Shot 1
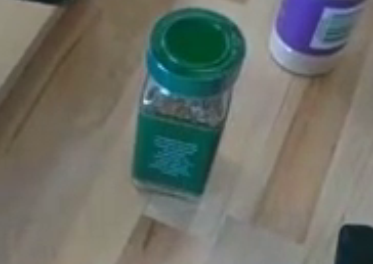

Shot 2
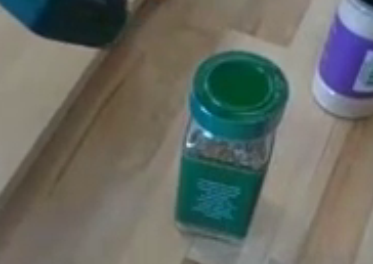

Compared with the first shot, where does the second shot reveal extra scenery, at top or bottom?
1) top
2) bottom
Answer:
1
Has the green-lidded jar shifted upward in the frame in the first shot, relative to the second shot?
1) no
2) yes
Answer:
2
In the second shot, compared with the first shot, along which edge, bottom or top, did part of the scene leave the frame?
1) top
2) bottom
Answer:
2
